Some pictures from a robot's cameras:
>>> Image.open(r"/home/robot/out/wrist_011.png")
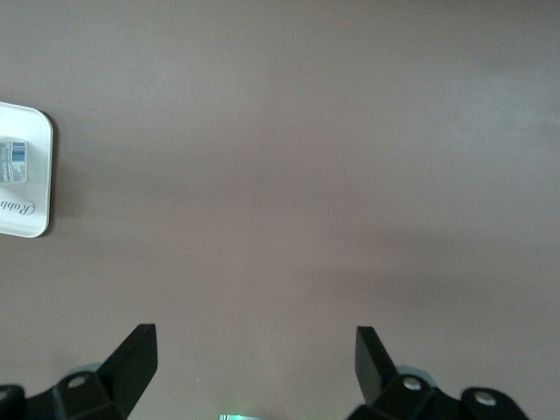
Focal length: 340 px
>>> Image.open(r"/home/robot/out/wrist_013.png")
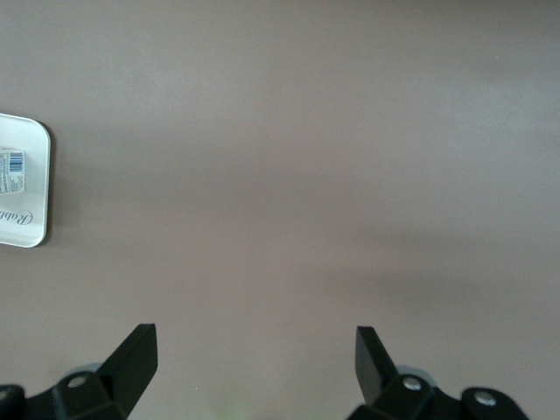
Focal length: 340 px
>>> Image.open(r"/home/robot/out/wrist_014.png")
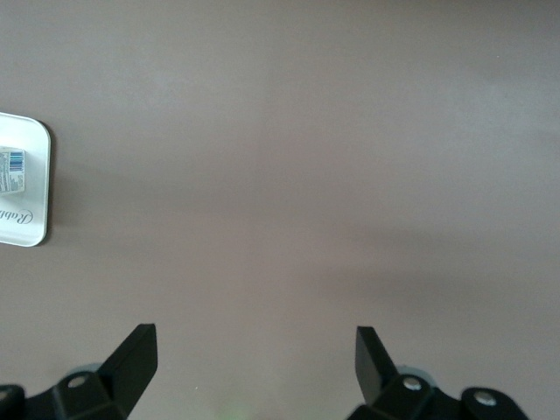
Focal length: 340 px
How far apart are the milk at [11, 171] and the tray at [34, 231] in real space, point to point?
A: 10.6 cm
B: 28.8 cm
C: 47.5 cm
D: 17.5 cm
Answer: A: 10.6 cm
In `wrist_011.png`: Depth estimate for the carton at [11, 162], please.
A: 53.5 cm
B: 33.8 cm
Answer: A: 53.5 cm
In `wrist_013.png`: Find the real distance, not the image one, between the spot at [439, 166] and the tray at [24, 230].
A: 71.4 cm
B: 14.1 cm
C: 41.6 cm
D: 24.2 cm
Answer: A: 71.4 cm
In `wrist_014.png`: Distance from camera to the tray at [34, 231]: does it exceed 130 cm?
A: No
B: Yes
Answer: A: No
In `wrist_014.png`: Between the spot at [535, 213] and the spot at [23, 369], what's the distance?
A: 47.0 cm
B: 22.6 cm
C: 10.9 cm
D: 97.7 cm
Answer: D: 97.7 cm
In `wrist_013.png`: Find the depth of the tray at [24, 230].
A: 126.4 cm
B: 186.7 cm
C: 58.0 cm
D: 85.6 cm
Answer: C: 58.0 cm
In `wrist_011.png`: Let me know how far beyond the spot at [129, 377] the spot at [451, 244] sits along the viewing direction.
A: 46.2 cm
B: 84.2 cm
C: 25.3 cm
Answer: A: 46.2 cm
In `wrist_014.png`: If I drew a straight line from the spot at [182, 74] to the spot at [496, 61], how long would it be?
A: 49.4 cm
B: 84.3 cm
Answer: A: 49.4 cm
